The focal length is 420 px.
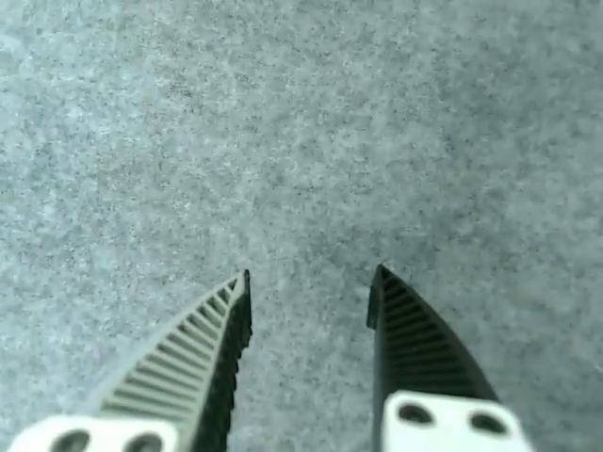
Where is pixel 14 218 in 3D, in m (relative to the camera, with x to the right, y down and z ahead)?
(-0.121, -0.003, 0.181)

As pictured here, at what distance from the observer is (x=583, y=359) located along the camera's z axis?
0.595ft

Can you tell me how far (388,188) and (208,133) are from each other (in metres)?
0.082

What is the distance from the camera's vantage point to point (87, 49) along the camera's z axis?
0.188 metres

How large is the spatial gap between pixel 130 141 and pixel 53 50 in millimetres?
54

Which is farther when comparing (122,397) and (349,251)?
(349,251)

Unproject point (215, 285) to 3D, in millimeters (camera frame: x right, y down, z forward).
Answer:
(-36, 26, 182)

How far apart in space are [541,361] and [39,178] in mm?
227

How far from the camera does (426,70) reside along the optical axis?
7.58 inches

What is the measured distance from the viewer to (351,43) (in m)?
0.193

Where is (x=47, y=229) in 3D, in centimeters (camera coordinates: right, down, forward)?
(-10.7, 0.2, 18.1)

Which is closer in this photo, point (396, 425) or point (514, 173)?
point (396, 425)

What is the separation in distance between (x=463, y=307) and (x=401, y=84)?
10.2 cm

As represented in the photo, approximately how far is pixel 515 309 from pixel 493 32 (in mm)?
125

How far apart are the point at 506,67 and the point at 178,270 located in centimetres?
17.2

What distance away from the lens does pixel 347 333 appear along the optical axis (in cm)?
18.1

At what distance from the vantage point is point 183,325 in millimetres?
102

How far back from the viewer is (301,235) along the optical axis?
0.599 feet

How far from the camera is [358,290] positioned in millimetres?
182

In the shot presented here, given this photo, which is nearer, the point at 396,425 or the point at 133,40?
the point at 396,425

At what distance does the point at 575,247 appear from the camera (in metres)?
0.186
